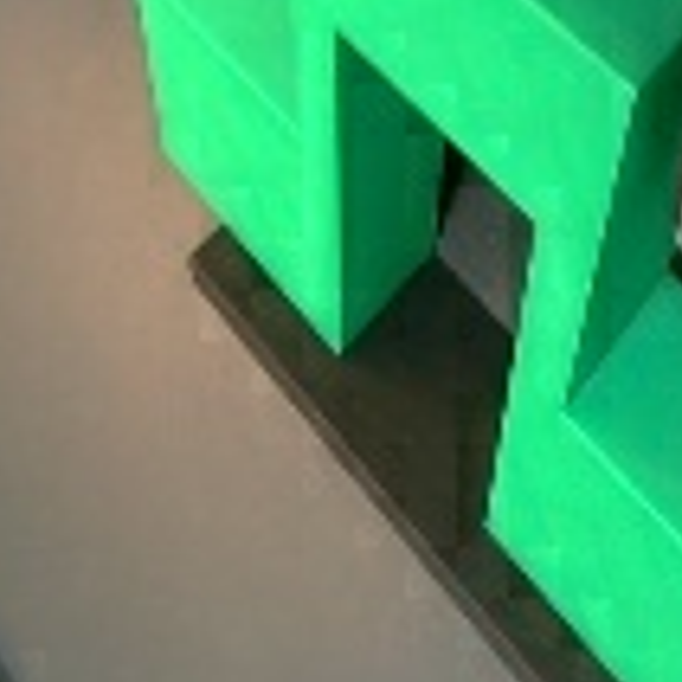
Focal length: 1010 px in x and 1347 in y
What is the distance between the surface at (x=492, y=672) and the surface at (x=99, y=517), measured point to point? Answer in a sentence. The surface at (x=99, y=517) lies at a distance from the surface at (x=492, y=672) of about 127 millimeters.
What's the depth of the surface at (x=492, y=672) in this frame? Answer in a sentence. The depth of the surface at (x=492, y=672) is 235 millimeters.
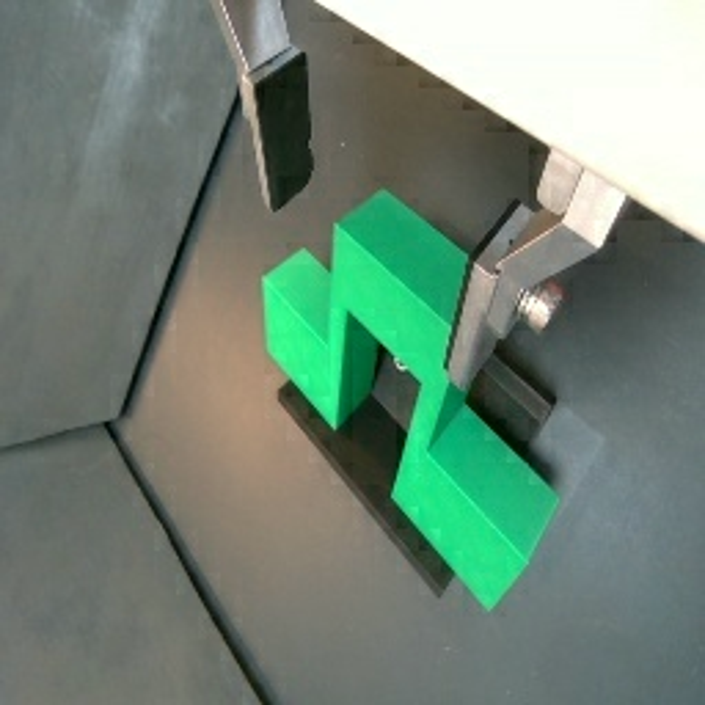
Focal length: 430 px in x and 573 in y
What is the distance between the surface at (x=318, y=155) and the surface at (x=298, y=45), measured point to point? Answer in a sentence. The surface at (x=298, y=45) lies at a distance from the surface at (x=318, y=155) of about 63 millimeters.
What's the depth of the surface at (x=318, y=155) in this frame? Answer in a sentence. The depth of the surface at (x=318, y=155) is 286 millimeters.
